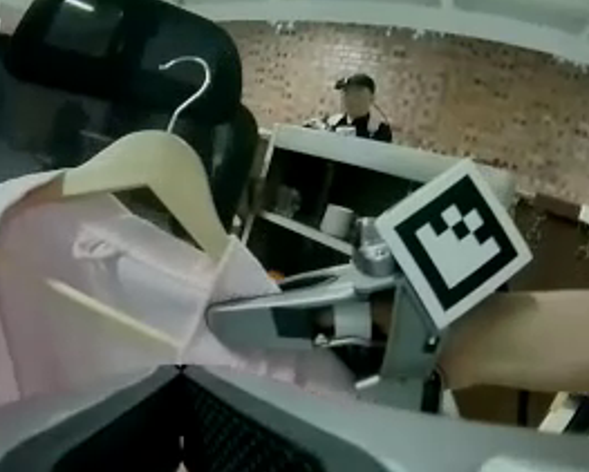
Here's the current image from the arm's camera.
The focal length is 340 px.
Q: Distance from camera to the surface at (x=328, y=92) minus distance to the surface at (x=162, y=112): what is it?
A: 2.64 m
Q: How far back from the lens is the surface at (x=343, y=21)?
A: 2.97 m
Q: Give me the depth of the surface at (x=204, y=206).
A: 0.25 m
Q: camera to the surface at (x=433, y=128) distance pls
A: 2.84 m
